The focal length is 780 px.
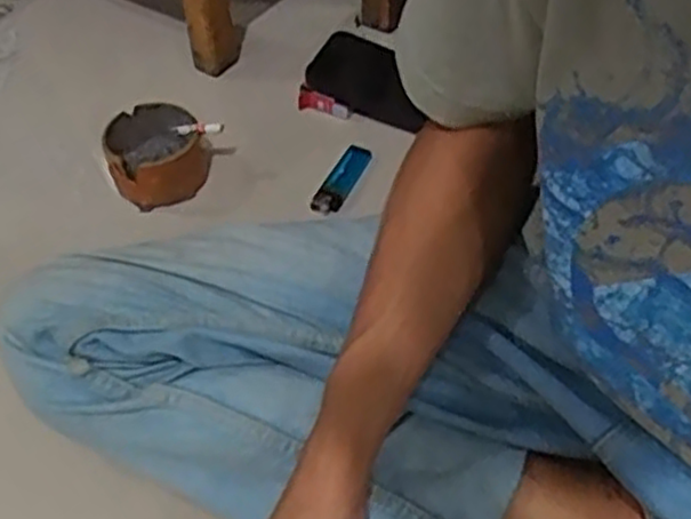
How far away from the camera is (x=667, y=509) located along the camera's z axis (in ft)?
1.342

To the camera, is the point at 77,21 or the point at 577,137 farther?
the point at 77,21

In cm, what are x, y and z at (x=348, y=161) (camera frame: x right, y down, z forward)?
(0.3, -8.8, 70.6)

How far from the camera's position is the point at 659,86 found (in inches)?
12.68

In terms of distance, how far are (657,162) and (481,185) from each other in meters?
0.130

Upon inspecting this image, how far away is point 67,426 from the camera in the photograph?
19.27 inches

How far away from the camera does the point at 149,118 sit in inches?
27.82

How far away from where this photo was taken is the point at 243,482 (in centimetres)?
47.4

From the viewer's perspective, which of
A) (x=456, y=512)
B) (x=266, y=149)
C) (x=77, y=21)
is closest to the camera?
(x=456, y=512)

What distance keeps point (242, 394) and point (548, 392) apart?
177 millimetres

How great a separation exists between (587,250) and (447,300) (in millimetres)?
94

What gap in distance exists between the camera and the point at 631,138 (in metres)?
0.343

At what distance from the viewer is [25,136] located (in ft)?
2.442

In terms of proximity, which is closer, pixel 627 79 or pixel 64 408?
pixel 627 79

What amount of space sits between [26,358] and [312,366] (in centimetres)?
17.1

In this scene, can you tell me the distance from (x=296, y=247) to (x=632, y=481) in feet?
0.784

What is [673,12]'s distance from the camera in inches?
11.93

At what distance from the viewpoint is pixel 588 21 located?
326 mm

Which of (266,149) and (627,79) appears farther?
(266,149)

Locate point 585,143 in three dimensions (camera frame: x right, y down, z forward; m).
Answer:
(0.110, -0.053, 0.359)

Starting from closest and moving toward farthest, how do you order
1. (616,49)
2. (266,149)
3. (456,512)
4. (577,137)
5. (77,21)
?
(616,49), (577,137), (456,512), (266,149), (77,21)

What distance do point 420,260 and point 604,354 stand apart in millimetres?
110

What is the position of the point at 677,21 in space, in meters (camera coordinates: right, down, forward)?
(0.129, -0.092, 0.304)
